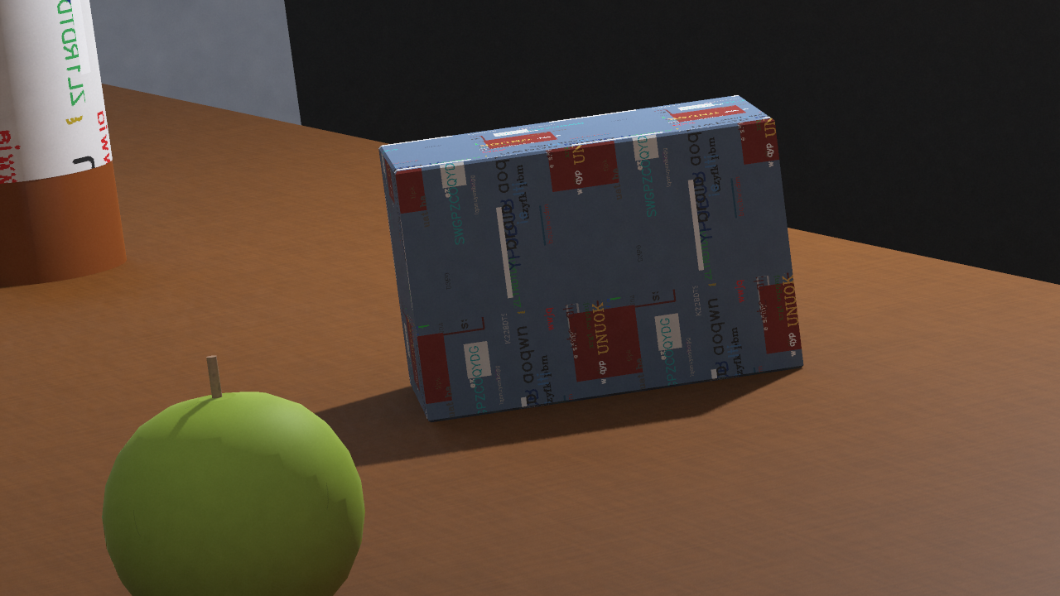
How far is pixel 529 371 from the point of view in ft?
4.172

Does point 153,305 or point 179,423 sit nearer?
point 179,423

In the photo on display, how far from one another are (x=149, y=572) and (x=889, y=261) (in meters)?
0.479

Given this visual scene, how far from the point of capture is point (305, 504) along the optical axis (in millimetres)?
1017

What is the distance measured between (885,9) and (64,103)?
0.459m

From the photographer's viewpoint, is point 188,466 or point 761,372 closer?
point 188,466

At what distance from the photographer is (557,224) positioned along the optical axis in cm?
126.6

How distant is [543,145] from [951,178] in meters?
0.654

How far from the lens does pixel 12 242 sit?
1.629 m

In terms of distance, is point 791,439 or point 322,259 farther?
point 322,259

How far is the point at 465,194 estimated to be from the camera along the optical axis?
1.261 m

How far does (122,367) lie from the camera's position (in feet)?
4.692

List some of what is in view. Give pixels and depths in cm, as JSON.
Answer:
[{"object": "box", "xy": [591, 257], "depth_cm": 126.8}]

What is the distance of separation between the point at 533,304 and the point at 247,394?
9.50 inches

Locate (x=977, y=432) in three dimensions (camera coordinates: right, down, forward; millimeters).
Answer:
(122, 37, 1163)

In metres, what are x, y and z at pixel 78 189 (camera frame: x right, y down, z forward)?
(-0.173, -0.042, 1.631)

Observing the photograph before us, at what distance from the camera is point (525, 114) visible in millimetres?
2346

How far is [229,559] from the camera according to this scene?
101.1cm
